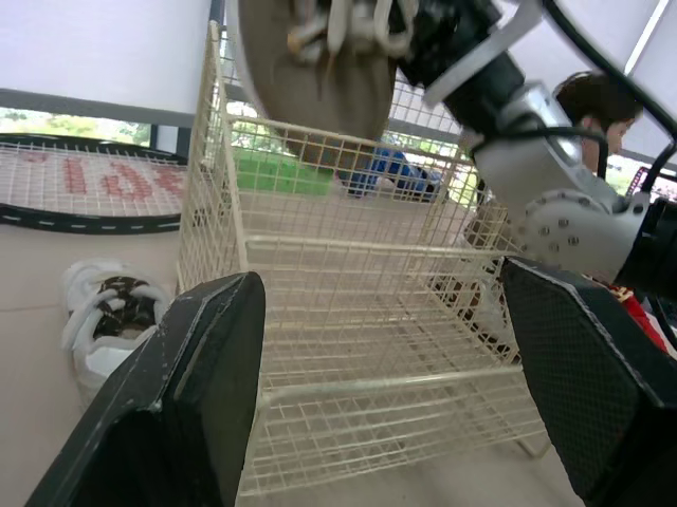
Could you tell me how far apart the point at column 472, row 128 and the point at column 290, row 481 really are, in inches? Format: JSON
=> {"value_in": 9.0}
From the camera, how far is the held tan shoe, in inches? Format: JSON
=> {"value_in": 9.6}
